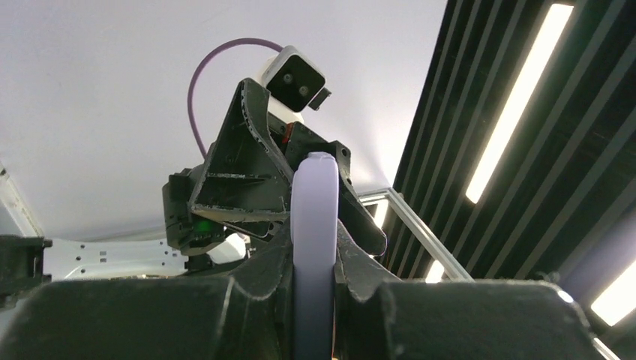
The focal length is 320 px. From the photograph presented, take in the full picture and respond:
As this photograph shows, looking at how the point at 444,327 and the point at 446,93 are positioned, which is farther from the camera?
the point at 446,93

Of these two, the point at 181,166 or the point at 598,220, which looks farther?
the point at 598,220

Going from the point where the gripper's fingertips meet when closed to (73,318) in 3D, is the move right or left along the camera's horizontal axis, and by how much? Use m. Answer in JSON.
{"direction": "left", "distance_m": 0.022}

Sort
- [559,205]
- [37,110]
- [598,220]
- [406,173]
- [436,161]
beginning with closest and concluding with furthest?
[37,110], [598,220], [559,205], [436,161], [406,173]

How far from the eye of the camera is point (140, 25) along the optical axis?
563 millimetres

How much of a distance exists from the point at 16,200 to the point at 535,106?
2127mm

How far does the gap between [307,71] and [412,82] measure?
62.4 cm

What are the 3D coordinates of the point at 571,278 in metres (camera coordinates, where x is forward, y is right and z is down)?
(1.670, 1.323, 0.499)

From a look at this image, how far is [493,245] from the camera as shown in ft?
7.073

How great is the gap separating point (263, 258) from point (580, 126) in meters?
1.954

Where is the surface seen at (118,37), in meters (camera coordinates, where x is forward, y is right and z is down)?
(0.564, -0.355, -0.258)

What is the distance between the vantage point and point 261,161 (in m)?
0.196

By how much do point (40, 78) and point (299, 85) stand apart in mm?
557

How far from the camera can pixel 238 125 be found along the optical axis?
216 mm

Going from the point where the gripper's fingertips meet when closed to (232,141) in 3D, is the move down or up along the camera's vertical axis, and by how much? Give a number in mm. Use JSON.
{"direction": "up", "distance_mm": 47}

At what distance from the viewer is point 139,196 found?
2.478 ft

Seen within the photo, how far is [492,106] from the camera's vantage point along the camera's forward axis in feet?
6.640

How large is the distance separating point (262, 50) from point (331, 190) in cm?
63.6

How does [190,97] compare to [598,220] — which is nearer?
[190,97]

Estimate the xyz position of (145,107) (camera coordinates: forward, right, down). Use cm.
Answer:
(64.5, -35.2, -15.3)

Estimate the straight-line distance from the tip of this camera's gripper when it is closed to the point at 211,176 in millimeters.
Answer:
87

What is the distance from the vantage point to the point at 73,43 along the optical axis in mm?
546

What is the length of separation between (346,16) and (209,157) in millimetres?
582

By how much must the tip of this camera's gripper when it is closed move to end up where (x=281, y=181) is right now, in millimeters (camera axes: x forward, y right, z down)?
(29, -19, -20)

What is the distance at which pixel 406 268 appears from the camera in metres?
3.104

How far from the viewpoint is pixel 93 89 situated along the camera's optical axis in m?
0.596

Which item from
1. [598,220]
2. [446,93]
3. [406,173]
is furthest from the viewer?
[406,173]
